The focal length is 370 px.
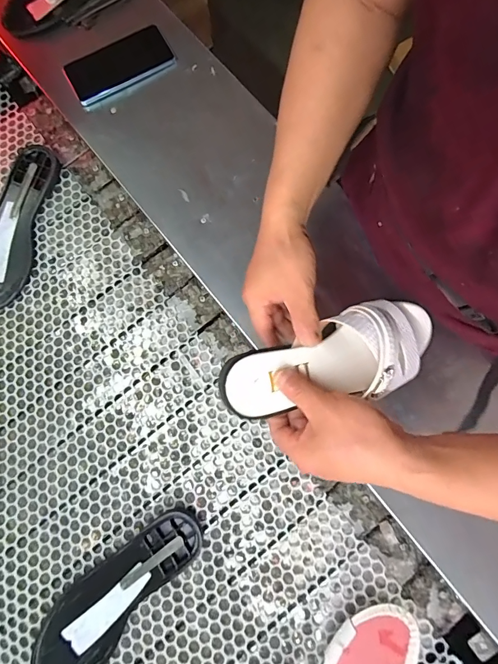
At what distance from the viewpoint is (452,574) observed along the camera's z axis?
454 mm

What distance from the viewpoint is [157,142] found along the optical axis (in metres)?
0.53

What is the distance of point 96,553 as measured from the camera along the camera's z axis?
1.577 ft

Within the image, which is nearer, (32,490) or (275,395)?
(275,395)

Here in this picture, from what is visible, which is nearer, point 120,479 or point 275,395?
point 275,395

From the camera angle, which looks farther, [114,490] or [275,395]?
[114,490]

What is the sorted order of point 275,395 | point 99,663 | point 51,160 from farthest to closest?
1. point 51,160
2. point 99,663
3. point 275,395

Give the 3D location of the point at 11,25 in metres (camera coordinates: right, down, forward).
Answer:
(-0.373, -0.481, 0.529)

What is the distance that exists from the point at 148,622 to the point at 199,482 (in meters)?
0.17

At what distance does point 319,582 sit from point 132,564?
0.23 metres

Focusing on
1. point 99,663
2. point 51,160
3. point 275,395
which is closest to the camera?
point 275,395

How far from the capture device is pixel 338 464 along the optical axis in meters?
0.32

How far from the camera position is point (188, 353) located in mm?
512

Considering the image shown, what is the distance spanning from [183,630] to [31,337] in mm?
414

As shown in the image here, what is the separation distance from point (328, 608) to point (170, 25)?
84.0cm

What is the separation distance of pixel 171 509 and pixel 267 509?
0.12 meters

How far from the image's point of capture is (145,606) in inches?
18.78

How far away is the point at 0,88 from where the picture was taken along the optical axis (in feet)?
1.85

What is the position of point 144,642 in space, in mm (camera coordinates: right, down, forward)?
(-125, 363, 474)

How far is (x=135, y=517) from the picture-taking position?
0.49 metres

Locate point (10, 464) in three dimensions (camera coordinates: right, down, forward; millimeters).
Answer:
(-311, 170, 493)

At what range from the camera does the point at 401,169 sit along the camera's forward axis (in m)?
0.31

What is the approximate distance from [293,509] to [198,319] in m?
0.27
